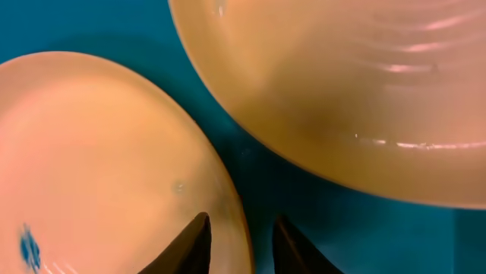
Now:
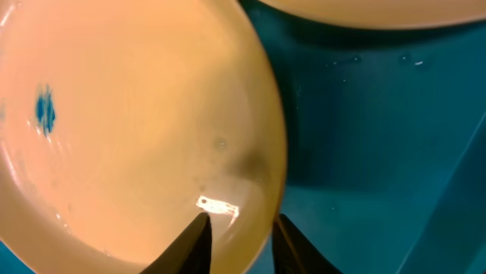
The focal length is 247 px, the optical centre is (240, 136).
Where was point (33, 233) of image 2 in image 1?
out of view
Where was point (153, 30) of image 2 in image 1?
[136, 205]
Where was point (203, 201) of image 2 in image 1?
out of view
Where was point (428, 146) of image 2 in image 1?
[412, 240]
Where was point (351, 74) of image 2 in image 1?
[316, 195]
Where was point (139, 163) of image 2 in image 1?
out of view
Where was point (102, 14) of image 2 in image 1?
[90, 201]
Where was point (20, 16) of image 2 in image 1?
[20, 217]
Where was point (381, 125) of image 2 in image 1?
[361, 231]
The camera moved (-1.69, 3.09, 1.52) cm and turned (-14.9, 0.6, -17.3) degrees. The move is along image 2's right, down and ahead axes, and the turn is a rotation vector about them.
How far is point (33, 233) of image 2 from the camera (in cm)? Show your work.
In image 1: out of view, so can't triangulate
Depth ≈ 14.7 cm
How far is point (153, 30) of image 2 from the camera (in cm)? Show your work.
In image 1: (136, 205)
Lens distortion: small
Corrected for the turn = (136, 205) rotated by (14.9, -0.6, 17.3) degrees = (129, 107)
Shift in y = 107 - 30 = 77 px
Pixels from centre = 107 - 136 = -29 px
Depth = (focal length * move down - pixels from centre * move ahead) / shift = (247 * 3.09 - (-29) * 1.52) / 77 = (763.23 - (-44.08)) / 77 = 807.31 / 77 = 10.5 cm
